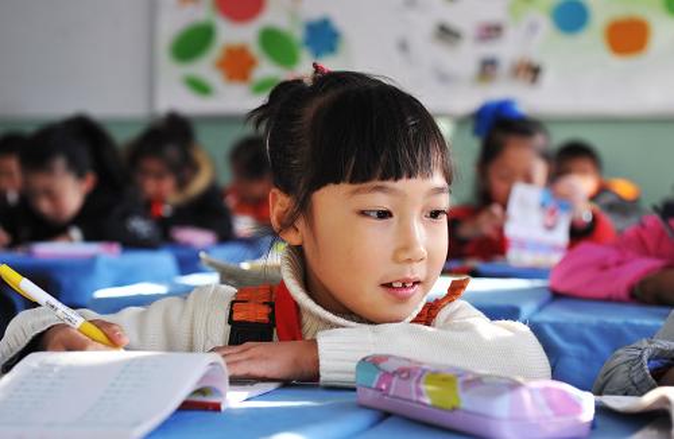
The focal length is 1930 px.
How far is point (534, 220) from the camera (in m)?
2.85
